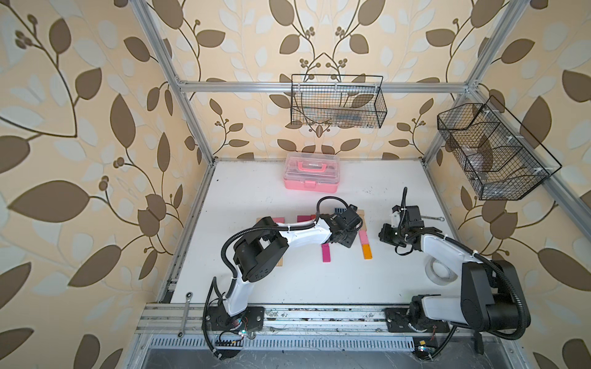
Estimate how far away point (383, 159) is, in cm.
125.7
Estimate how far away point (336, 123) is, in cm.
88.1
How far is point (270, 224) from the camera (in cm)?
53.0
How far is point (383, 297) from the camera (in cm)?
80.6
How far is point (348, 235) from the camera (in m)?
0.825
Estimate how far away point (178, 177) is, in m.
0.981
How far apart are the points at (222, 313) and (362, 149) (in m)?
0.959
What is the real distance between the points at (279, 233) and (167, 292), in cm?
61.7
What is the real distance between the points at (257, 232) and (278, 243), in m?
0.063
